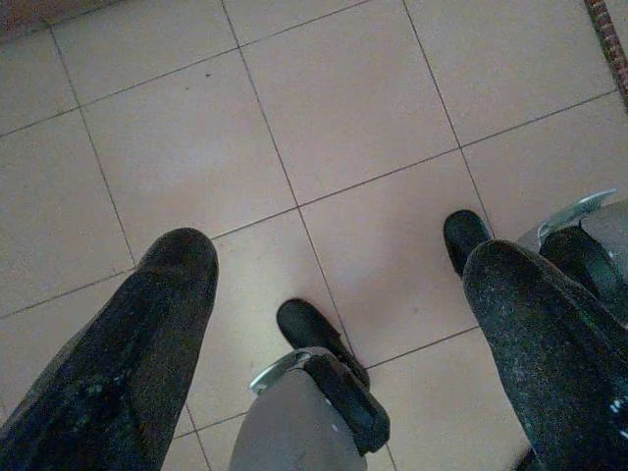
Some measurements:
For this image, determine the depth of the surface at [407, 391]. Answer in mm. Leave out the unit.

655

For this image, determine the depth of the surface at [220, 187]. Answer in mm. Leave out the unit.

682

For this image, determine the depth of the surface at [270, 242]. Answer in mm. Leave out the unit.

673

